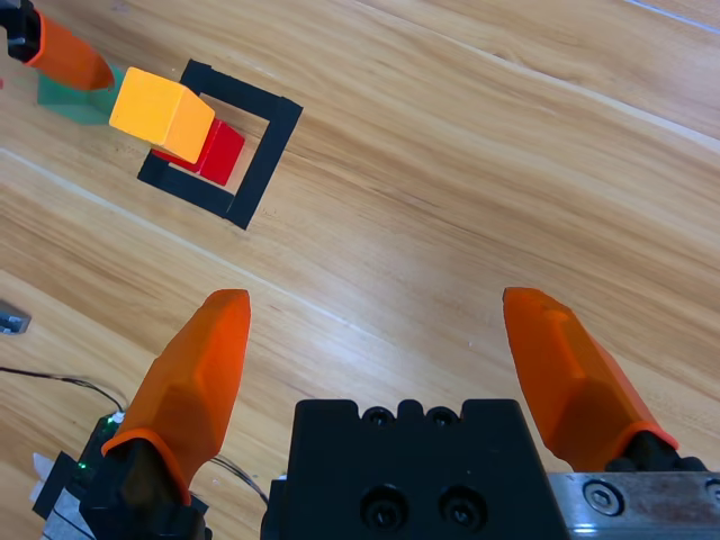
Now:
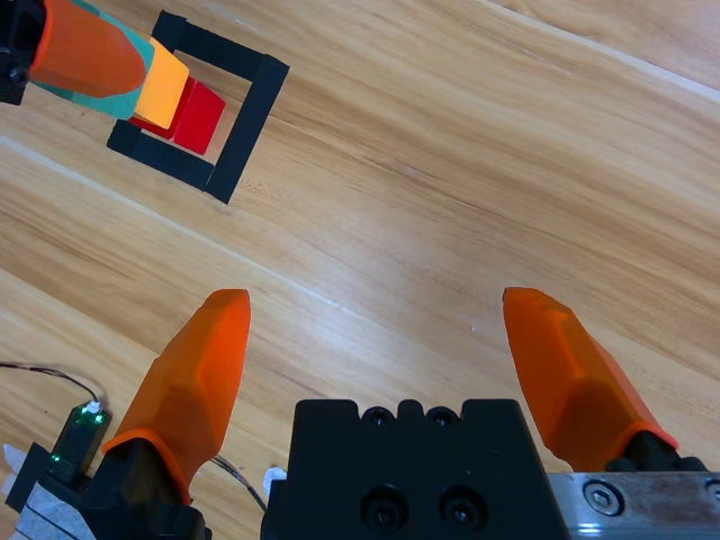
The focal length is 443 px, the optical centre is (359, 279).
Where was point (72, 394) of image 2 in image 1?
[98, 405]
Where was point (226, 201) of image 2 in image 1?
[244, 227]
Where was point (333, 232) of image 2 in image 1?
[342, 255]
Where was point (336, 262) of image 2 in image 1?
[345, 283]
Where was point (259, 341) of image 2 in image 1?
[272, 355]
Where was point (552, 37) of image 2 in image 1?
[538, 81]
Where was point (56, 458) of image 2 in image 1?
[83, 466]
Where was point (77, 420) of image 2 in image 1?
[102, 429]
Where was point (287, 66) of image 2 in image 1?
[301, 107]
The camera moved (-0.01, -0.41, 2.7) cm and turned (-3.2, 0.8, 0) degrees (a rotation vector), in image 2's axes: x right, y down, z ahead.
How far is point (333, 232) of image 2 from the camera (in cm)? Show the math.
Match in image 1: (342, 255)
Lens distortion: small
Corrected for the turn = (342, 255) rotated by (3.2, -0.8, 0) degrees = (336, 230)
Parallax in x = 336 - 333 = 3 px, too small to triangulate
Depth ~ 29.6 cm
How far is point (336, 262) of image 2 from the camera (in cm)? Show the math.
Match in image 1: (345, 283)
Lens distortion: small
Corrected for the turn = (345, 283) rotated by (3.2, -0.8, 0) degrees = (339, 258)
Parallax in y = 258 - 262 = -4 px, too small to triangulate
Depth ~ 29.7 cm
